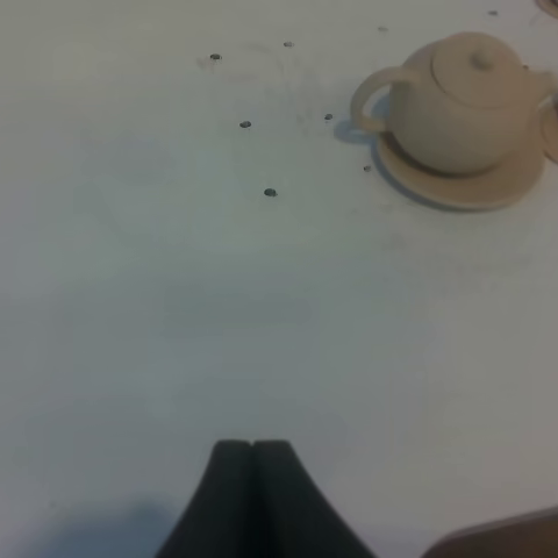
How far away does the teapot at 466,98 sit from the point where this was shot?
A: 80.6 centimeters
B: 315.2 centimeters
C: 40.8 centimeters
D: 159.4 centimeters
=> C
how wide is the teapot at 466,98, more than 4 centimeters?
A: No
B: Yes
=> B
